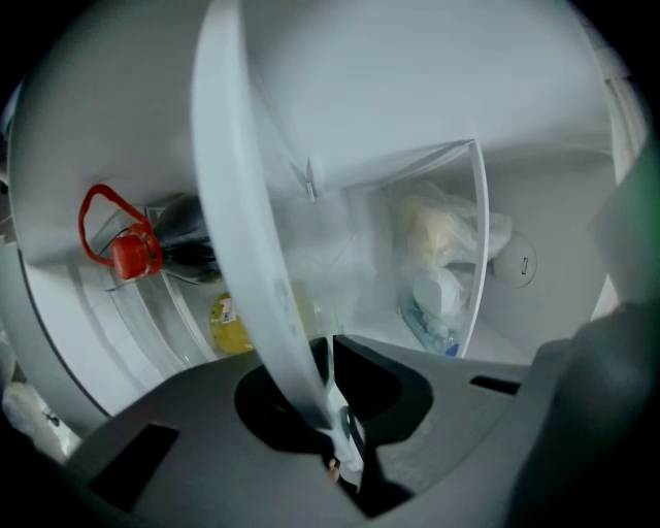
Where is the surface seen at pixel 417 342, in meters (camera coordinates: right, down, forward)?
(0.225, 0.210, 0.349)

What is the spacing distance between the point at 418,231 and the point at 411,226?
2.5 cm

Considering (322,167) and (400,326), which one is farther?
(400,326)

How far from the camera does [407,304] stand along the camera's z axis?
42.0 cm

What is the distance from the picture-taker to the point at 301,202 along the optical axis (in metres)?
0.387

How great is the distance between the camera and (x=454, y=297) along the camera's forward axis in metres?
0.239

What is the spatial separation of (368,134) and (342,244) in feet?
1.024

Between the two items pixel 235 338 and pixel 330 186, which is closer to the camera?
pixel 235 338

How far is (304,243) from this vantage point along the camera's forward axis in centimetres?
41.6

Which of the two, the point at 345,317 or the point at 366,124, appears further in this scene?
the point at 345,317

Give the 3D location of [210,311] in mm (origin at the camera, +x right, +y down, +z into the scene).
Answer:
(-174, 72, 188)

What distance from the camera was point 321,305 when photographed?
1.529 feet

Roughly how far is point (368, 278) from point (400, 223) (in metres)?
0.185

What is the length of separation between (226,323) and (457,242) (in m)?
0.415

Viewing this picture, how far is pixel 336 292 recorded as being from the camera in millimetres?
459

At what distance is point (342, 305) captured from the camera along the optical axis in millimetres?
473

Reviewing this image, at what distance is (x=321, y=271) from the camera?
440 mm
